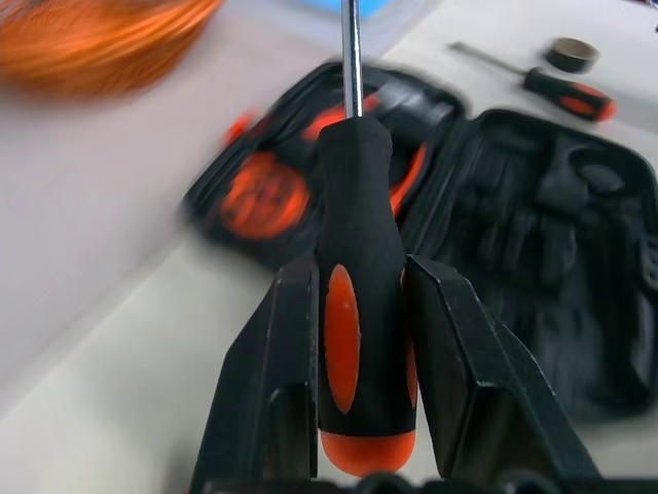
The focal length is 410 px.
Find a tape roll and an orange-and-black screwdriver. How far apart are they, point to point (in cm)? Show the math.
Tape roll: at (573, 51), depth ≈ 44.9 cm
Orange-and-black screwdriver: at (358, 308), depth ≈ 8.6 cm
Gap across the image ≈ 35.1 cm
Depth gap = 44.9 − 8.6 = 36.3 cm
Total distance = √(gap across the image² + depth gap²) = √(35.1² + 36.3²) = 50.5 cm
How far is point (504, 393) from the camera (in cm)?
5.8
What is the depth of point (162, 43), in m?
0.308
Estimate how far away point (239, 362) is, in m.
0.063
